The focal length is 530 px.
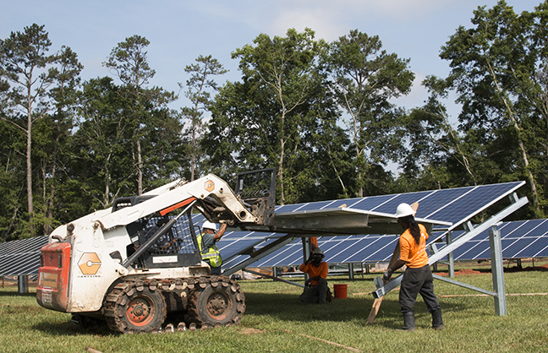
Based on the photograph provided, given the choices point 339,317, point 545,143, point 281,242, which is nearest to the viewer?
point 339,317

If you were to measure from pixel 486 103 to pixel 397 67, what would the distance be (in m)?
8.24

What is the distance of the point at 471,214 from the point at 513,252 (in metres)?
13.2

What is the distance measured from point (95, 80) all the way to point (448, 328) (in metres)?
49.3

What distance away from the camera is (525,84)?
41.0 meters

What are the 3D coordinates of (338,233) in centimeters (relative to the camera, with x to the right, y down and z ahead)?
(161, 142, 1316)

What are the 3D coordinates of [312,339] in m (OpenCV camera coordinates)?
(0.58, 2.48, 8.01)

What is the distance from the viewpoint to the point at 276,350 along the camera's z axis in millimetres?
7238

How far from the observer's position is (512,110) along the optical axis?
42781mm

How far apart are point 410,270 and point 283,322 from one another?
2.83 m

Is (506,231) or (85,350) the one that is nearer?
(85,350)

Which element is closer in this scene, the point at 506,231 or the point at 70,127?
the point at 506,231

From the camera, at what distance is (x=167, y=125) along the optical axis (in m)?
50.9

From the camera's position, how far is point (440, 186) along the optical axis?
43.7m

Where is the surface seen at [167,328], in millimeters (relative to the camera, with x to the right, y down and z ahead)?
(-1798, 2572, 8953)

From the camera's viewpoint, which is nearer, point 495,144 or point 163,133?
point 495,144

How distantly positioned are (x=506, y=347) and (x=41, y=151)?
50460 millimetres

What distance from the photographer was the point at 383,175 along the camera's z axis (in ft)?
161

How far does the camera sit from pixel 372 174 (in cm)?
4894

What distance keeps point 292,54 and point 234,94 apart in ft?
20.7

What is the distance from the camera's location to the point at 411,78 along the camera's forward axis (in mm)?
47906

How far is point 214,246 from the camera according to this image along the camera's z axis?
10656mm

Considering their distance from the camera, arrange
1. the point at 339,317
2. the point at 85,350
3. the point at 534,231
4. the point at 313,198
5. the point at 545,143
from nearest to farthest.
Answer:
the point at 85,350 < the point at 339,317 < the point at 534,231 < the point at 545,143 < the point at 313,198
